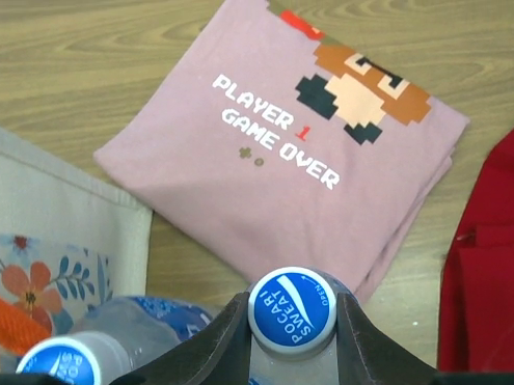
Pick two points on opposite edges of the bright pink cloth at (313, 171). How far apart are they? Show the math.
Real size ≈ 24.6 cm
Opposite edges: (163, 82), (408, 228)
Apparent size = √((408 − 163)² + (228 − 82)²) = 285 px
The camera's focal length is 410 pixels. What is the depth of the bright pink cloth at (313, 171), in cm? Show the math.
Distance from the camera = focal length × real size / apparent size = 410 × 24.6 / 285 = 35.4 cm
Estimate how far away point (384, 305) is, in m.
0.336
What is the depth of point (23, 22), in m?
0.385
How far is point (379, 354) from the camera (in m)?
0.089
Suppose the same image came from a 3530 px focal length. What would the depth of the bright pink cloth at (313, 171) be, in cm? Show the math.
Distance from the camera = focal length × real size / apparent size = 3530 × 24.6 / 285 = 304.7 cm
